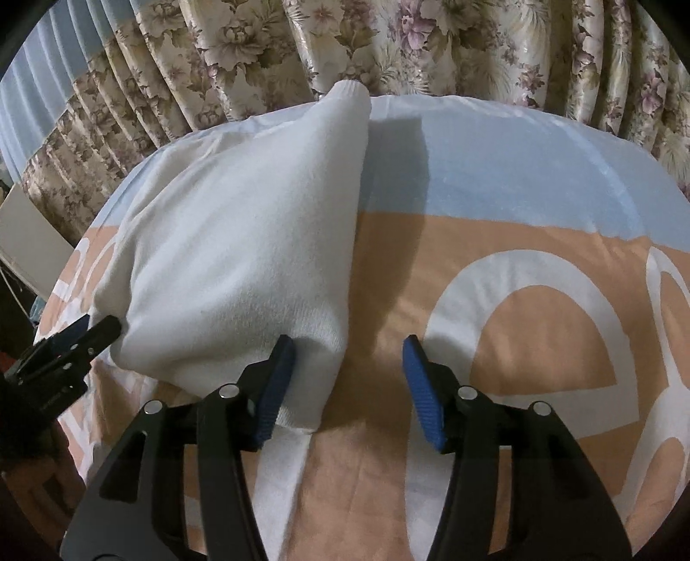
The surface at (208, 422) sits 0.059 metres from the camera.
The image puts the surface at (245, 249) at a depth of 0.122 metres.
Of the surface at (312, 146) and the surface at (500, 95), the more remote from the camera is the surface at (500, 95).
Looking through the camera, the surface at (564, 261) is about 0.129 metres away.
